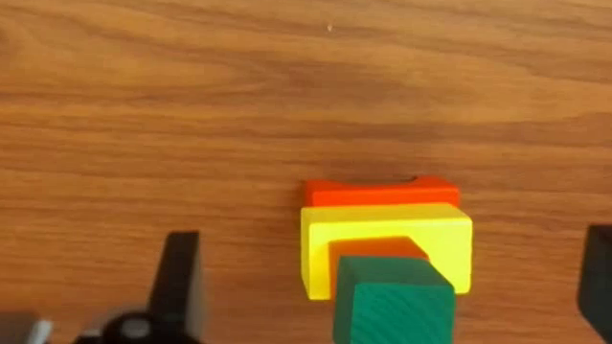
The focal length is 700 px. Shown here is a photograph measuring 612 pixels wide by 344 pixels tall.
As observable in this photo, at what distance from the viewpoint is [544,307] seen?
0.351m

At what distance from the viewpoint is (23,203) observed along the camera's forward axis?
321 mm

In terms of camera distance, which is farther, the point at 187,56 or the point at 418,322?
the point at 187,56

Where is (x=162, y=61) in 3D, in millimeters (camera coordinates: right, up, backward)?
(-65, 50, -316)

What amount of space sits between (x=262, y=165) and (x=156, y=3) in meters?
0.087

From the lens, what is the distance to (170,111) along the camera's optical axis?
31.9 cm

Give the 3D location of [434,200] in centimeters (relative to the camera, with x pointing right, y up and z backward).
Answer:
(5.5, -1.3, -30.7)

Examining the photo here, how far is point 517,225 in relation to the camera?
1.125 ft

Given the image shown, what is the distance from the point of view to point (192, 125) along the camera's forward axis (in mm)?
321

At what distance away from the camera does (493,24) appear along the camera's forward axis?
1.068 feet

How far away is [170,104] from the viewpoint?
319 millimetres

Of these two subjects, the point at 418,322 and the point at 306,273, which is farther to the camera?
the point at 306,273

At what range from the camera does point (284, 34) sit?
31.8 cm

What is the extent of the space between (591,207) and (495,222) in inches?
1.85

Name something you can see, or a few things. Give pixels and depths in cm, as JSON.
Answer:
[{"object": "green block", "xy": [401, 332], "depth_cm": 22.1}]

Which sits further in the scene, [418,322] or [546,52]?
[546,52]

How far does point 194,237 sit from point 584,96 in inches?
9.68

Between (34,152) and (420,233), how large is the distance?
0.582 ft
